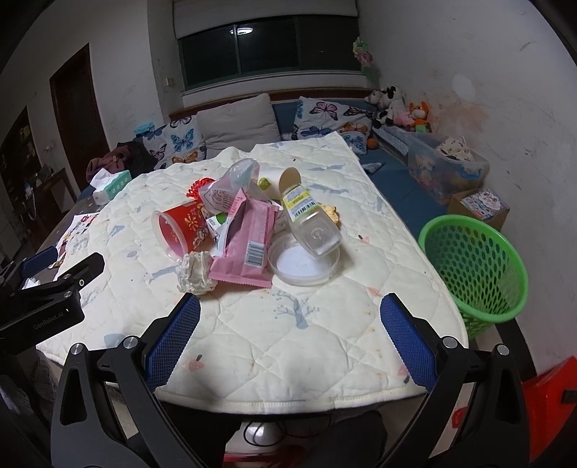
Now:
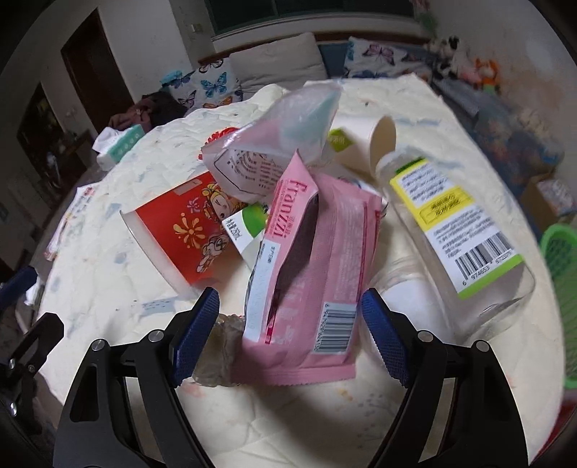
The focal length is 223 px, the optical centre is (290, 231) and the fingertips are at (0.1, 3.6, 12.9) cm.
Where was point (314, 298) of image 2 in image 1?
[244, 238]
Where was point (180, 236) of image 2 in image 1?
[187, 223]
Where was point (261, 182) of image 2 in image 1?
[223, 205]
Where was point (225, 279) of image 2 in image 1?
[206, 250]
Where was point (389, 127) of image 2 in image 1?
[293, 174]
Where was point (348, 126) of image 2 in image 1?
[269, 175]
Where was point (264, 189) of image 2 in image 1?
[224, 209]
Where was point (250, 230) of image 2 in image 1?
[219, 221]
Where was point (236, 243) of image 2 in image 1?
[212, 229]
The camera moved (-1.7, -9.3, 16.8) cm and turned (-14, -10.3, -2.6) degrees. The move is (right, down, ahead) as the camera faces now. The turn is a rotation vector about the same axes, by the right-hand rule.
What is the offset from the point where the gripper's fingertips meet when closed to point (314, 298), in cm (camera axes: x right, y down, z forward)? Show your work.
Same point in image 1: (244, 238)
Lens distortion: small
Without the rotation = (244, 238) rotated by (14, 10.3, 2.6) degrees = (285, 182)
Shift in y = 182 - 298 = -116 px
Pixels from centre = 182 - 231 = -49 px
Depth = (focal length × move down - pixels from centre × move ahead) / shift = (223 × (-9.3) - (-49) × 16.8) / (-116) = (-2073.9 - (-823.2)) / (-116) = -1250.7 / (-116) = 10.8 cm
Right of the camera ≈ 1.2 cm
Down from the camera ≈ 3.4 cm
Offset = (right, down, depth) - fingertips = (1.2, 3.4, 10.8) - (0.1, 3.6, 12.9) = (1.1, -0.2, -2.1) cm
Would closing now pinch that exact spot? yes
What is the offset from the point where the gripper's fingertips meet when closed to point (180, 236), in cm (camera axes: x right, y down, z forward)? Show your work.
Same point in image 1: (187, 223)
Lens distortion: small
Without the rotation = (187, 223) rotated by (14, 10.3, 2.6) degrees = (231, 165)
Shift in y = 165 - 236 = -71 px
Pixels from centre = 165 - 231 = -66 px
Depth = (focal length × move down - pixels from centre × move ahead) / shift = (223 × (-9.3) - (-66) × 16.8) / (-71) = (-2073.9 - (-1108.8)) / (-71) = -965.1 / (-71) = 13.6 cm
Right of the camera ≈ -7.4 cm
Down from the camera ≈ 0.3 cm
Offset = (right, down, depth) - fingertips = (-7.4, 0.3, 13.6) - (0.1, 3.6, 12.9) = (-7.5, -3.3, 0.7) cm
Would closing now pinch that exact spot? no
